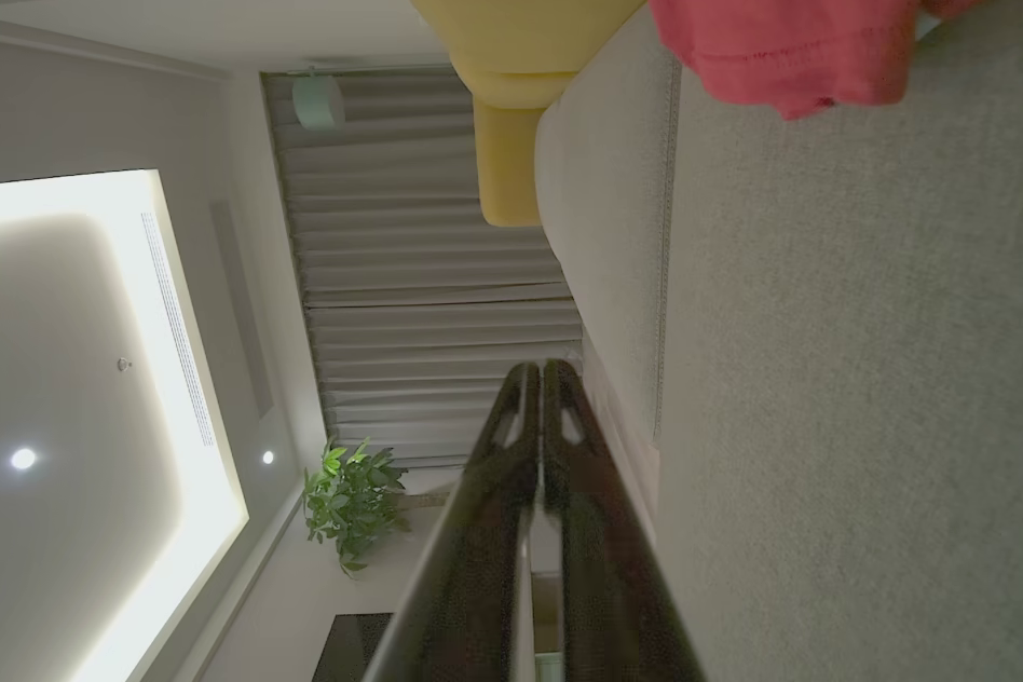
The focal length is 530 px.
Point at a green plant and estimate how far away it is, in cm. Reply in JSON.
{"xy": [355, 486], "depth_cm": 335.7}
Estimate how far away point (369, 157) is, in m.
3.479
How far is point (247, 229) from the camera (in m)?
3.509
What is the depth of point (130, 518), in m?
2.274
